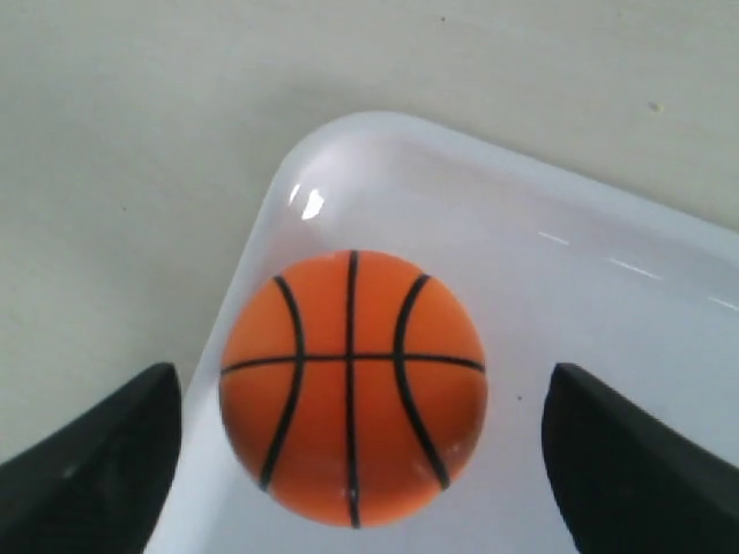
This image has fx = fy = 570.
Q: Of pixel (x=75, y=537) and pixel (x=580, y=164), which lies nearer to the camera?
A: pixel (x=75, y=537)
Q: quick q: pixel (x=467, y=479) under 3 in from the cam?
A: no
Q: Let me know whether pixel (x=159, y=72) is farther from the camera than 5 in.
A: yes
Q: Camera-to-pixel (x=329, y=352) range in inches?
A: 4.1 in
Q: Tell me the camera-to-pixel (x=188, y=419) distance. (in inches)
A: 6.5 in
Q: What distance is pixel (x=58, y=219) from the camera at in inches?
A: 7.1 in
